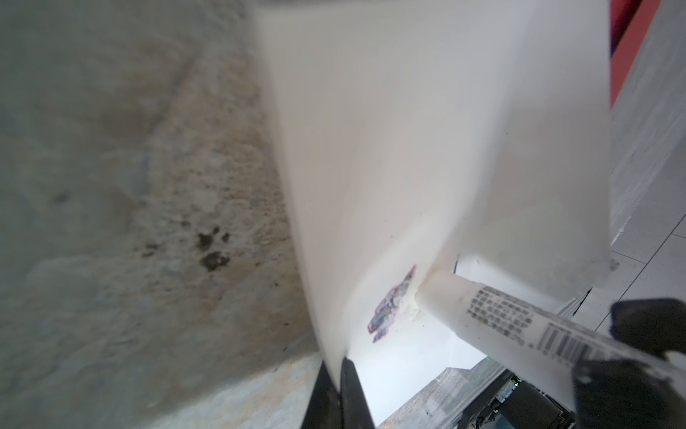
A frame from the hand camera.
### Would you say the small purple sticker is left or right of the gripper? Tell me briefly.
Going by the photo, right.

### Is the white glue stick tube to your left, gripper-wise? Yes or no?
No

### How far must the end effector move forward until its tips are level with the small purple sticker in cm? Tell me briefly.
About 1.8 cm, forward only.

